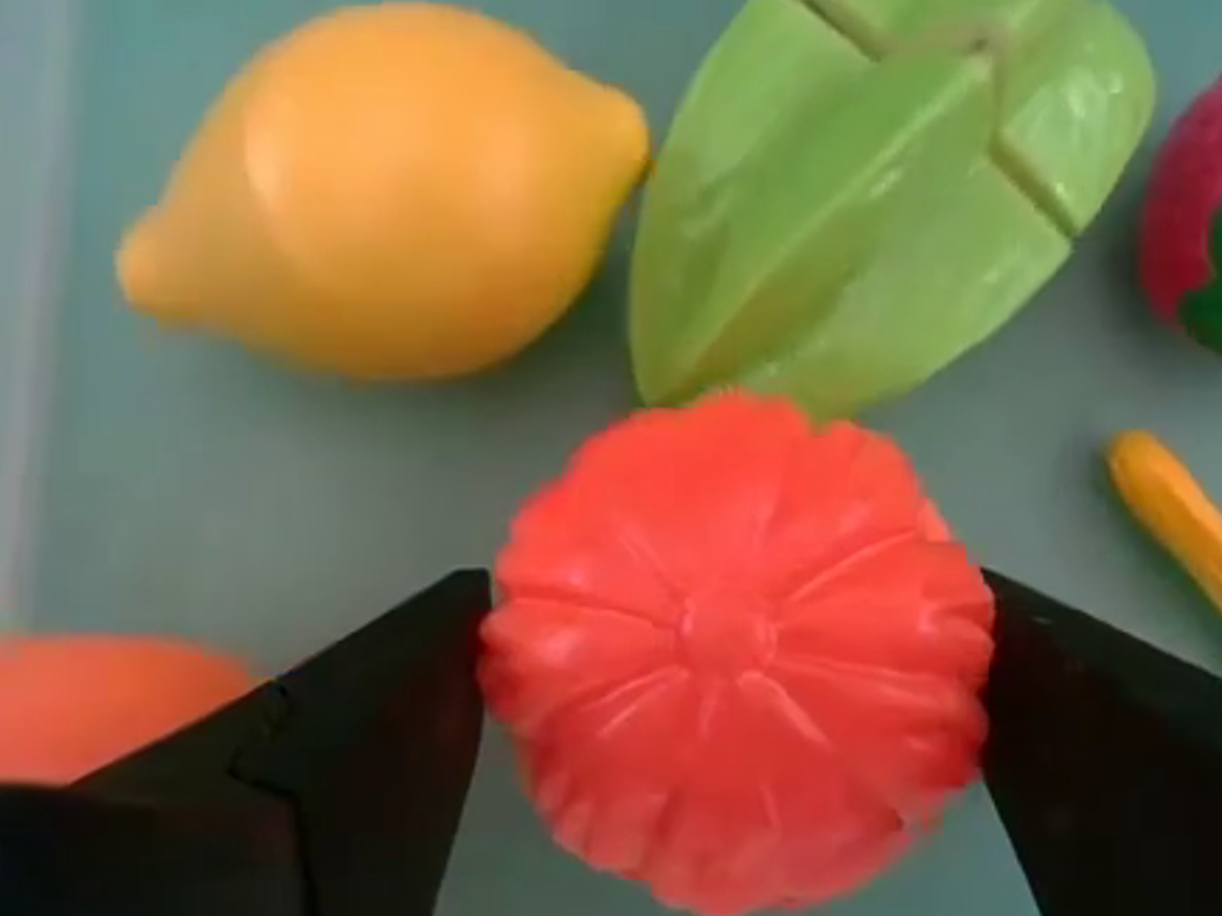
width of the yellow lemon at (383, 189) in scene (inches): 1.8
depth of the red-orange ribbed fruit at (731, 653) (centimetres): 8.1
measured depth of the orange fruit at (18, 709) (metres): 0.076
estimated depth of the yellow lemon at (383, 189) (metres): 0.093
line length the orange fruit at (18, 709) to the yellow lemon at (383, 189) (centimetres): 5.8
